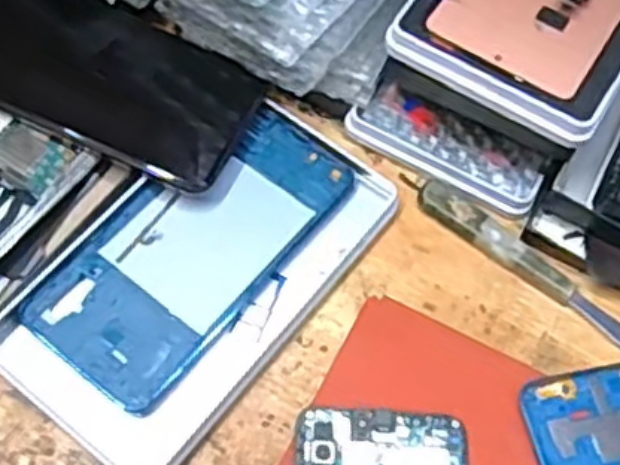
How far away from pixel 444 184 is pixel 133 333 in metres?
0.167

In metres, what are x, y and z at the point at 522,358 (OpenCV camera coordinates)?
(0.096, 0.057, 0.414)

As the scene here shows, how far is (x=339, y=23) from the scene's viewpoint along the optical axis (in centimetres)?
41.9

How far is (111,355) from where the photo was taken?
0.391 meters

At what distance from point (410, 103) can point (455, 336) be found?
0.388 feet

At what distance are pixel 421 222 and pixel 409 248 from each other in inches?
0.56

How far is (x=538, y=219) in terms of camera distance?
0.442 meters

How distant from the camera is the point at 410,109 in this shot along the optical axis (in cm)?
45.0

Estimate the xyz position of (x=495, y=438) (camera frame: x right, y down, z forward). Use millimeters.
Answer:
(78, 87, 389)

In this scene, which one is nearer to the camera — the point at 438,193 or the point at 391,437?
the point at 391,437

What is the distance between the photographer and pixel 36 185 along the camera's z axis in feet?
1.358

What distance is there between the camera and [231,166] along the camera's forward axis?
1.436 ft

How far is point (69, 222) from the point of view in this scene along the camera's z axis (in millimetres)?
421

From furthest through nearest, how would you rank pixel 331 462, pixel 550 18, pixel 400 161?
1. pixel 400 161
2. pixel 550 18
3. pixel 331 462

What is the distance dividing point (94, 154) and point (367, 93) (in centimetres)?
13.5

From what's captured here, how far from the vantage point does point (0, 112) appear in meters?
0.432

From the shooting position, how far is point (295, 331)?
0.411 meters

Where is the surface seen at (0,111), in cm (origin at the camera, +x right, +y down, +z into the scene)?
(-14.8, -5.8, 43.2)

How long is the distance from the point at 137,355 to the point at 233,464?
0.204 ft

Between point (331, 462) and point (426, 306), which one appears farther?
point (426, 306)

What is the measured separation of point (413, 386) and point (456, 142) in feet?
0.404

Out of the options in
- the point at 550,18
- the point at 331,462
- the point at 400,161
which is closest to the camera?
the point at 331,462

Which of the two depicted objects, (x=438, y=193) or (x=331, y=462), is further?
(x=438, y=193)
